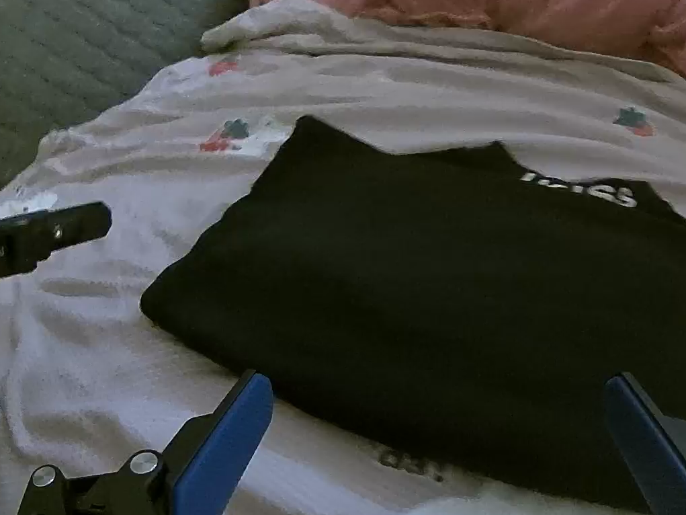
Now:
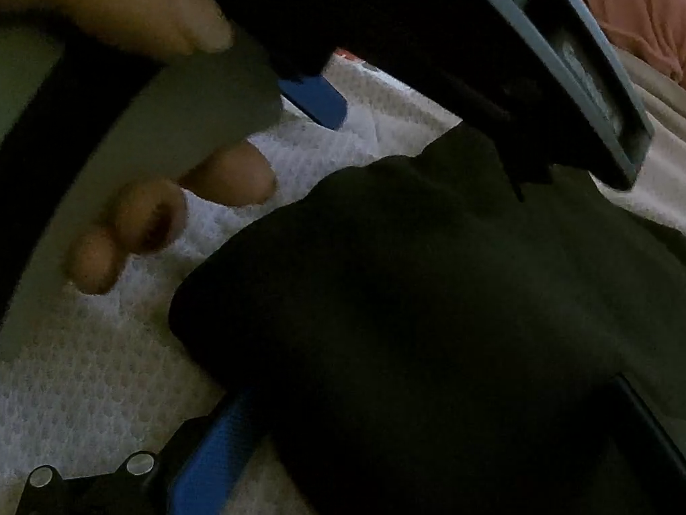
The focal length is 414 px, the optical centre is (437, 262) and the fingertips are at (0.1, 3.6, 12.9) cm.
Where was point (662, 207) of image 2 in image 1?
[447, 136]
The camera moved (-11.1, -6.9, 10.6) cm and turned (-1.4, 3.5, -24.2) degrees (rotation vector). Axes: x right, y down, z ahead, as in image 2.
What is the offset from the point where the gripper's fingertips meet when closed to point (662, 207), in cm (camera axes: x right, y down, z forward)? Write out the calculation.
In image 1: (447, 136)
Lens distortion: too large to triangulate
Depth by eye: about 25.9 cm
Right of the camera: about 15.9 cm
Down from the camera: about -3.9 cm
Offset = (right, down, depth) - fingertips = (15.9, -3.9, 25.9) - (0.1, 3.6, 12.9) = (15.8, -7.5, 13.0) cm
Between the fingers? no
